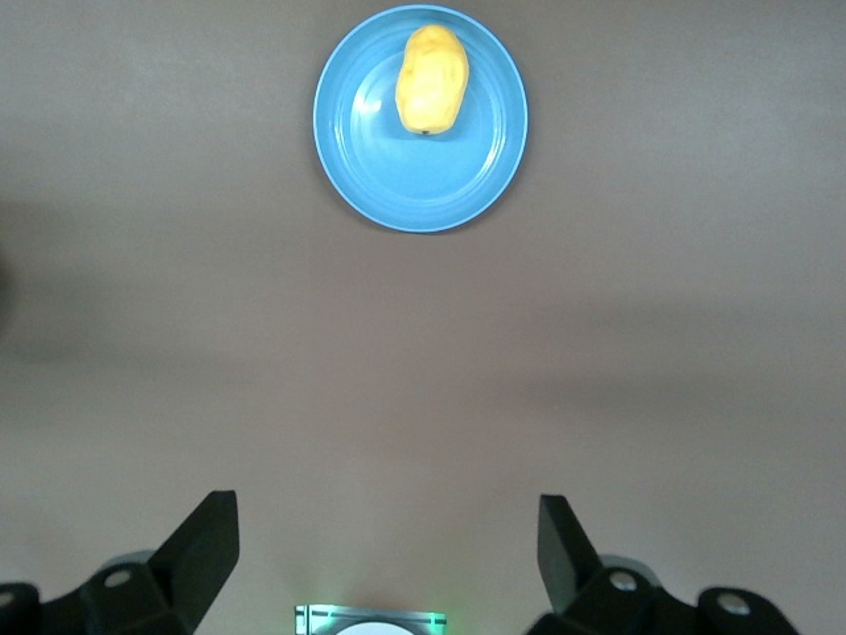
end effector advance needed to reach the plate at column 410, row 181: 36.0 centimeters
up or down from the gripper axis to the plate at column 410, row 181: up
